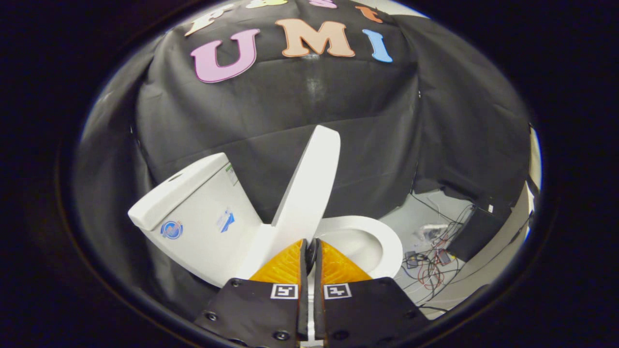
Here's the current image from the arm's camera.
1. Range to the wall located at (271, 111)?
Approx. 56.2 centimetres.
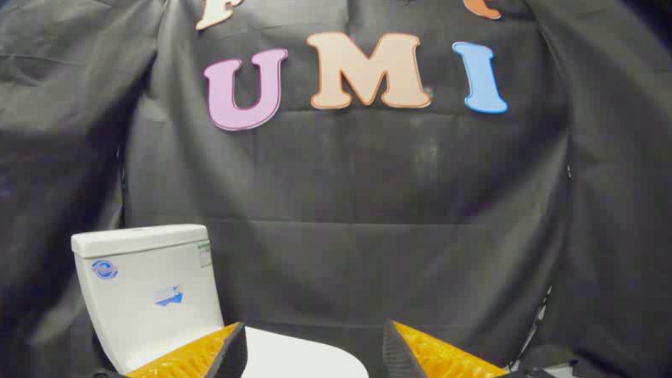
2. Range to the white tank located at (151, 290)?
Approx. 45.3 centimetres.
